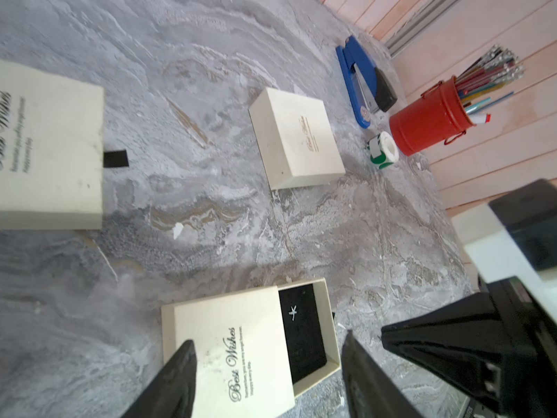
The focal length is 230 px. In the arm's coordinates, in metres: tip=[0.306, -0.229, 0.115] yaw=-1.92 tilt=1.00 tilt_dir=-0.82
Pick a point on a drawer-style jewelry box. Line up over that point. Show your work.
Drawer-style jewelry box: pixel (230, 347)
Where the gripper would land: (211, 335)
Error right in the picture ≈ 0.014 m
Error up in the picture ≈ -0.008 m
Picture right, in the arm's axes = (cos(yaw), sin(yaw)) = (cos(-1.92), sin(-1.92)) = (-0.342, -0.940)
Picture up, in the arm's axes = (-sin(yaw), cos(yaw)) = (0.940, -0.342)
Move = error right · picture right + error up · picture up = 0.014 · (-0.342, -0.940) + (-0.008) · (0.940, -0.342) = (-0.012, -0.010) m
New position = tip + move = (0.306, -0.229) + (-0.012, -0.010) = (0.294, -0.239) m
Distance to move = √((-0.012)² + (-0.010)²) = 0.016 m
Already lined up (within 0.02 m)? 0.016 < 0.02, so yes
